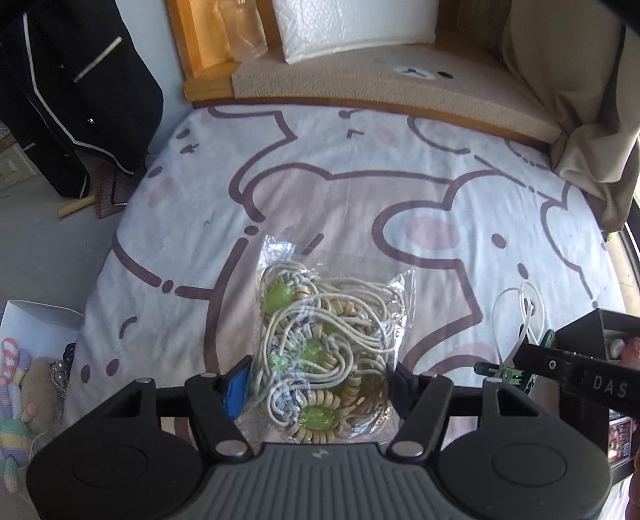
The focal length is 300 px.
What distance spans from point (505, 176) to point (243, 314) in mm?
366

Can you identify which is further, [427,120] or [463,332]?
[427,120]

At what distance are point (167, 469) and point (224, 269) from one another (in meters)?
0.24

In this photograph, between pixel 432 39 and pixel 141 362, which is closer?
pixel 141 362

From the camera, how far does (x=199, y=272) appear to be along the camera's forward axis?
27.2cm

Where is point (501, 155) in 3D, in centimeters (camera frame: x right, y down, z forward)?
(26.4, -18.7, 34.7)

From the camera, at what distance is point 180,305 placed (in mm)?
259

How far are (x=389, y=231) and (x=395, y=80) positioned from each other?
0.22m

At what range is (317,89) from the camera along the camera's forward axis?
1.131 feet

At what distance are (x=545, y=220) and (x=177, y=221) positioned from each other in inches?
17.70

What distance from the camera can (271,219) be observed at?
0.29 metres

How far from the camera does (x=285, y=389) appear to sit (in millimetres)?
118

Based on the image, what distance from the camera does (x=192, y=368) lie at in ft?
0.77

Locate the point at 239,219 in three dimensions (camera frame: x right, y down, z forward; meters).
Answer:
(-0.082, -0.066, 0.294)

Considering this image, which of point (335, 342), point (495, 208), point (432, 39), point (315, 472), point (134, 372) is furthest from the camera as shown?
point (432, 39)

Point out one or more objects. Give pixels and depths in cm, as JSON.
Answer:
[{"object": "white bedspread", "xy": [360, 192], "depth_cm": 30.6}]

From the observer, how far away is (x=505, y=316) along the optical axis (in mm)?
251

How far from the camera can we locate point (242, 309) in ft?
0.83
